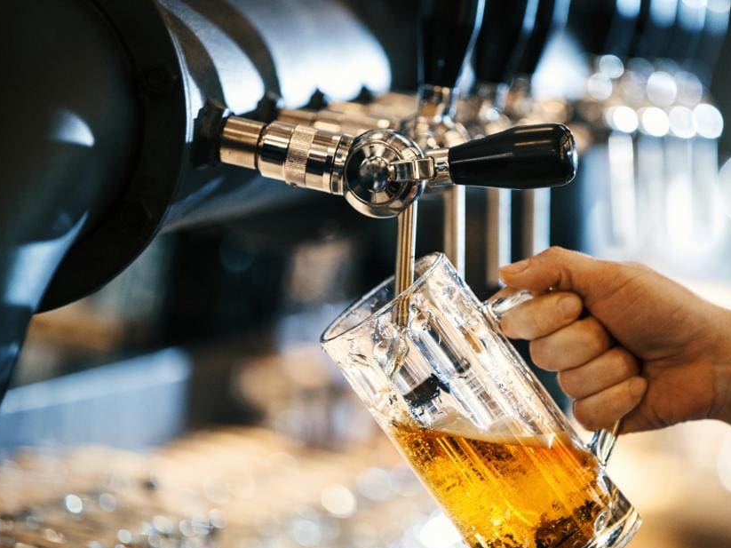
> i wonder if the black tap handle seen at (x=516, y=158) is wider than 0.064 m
No.
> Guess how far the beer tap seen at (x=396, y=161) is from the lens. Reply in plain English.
The beer tap seen at (x=396, y=161) sits 0.66 m from the camera.
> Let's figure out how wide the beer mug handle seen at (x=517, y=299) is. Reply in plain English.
The width across the beer mug handle seen at (x=517, y=299) works out to 0.02 m.
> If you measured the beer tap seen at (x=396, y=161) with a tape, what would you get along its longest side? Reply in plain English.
The overall length of the beer tap seen at (x=396, y=161) works out to 0.15 m.
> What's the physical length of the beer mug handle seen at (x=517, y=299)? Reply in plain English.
The actual length of the beer mug handle seen at (x=517, y=299) is close to 0.10 m.
